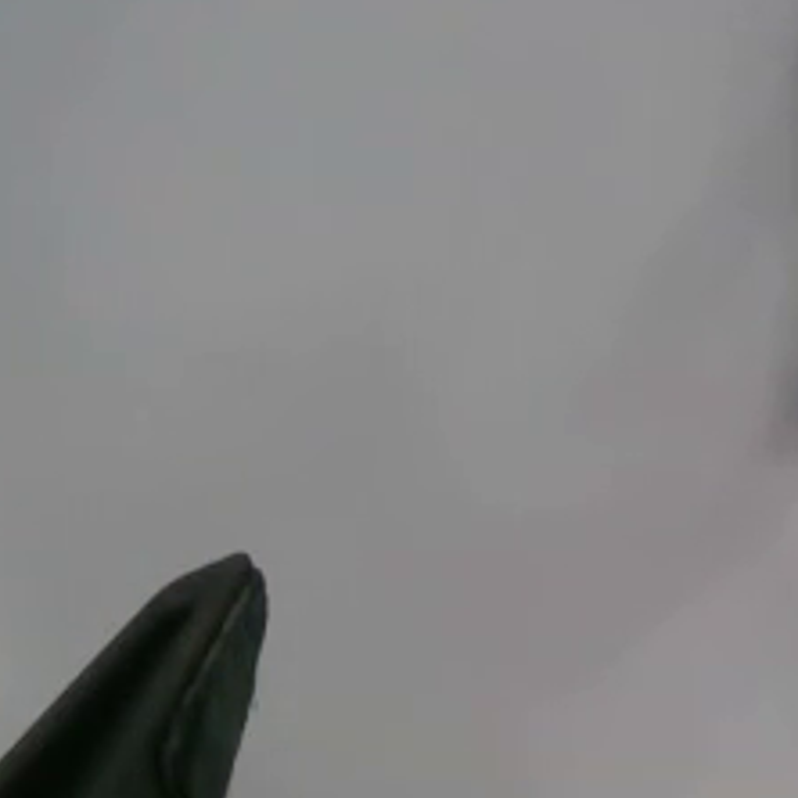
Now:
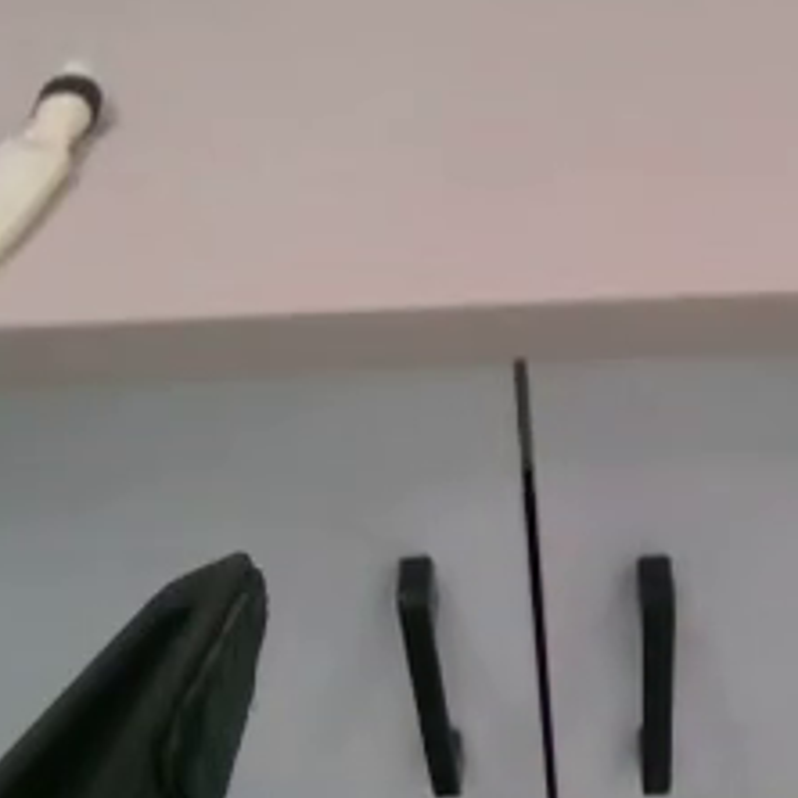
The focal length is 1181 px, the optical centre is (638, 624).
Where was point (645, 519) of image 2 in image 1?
out of view
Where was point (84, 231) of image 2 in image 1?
out of view
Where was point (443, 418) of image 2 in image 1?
out of view
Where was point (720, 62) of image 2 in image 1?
out of view
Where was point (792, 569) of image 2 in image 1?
out of view
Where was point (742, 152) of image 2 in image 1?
out of view
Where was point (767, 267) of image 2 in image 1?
out of view
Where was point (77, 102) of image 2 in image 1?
out of view
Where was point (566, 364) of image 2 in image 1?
out of view
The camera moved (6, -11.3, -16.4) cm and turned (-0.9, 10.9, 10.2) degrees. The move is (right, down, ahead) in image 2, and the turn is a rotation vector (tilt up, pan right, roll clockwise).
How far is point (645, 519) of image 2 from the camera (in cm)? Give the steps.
In image 1: out of view, so can't triangulate
Depth by eye: about 38.6 cm
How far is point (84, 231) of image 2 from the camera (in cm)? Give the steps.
In image 1: out of view, so can't triangulate
Depth by eye: about 36.6 cm
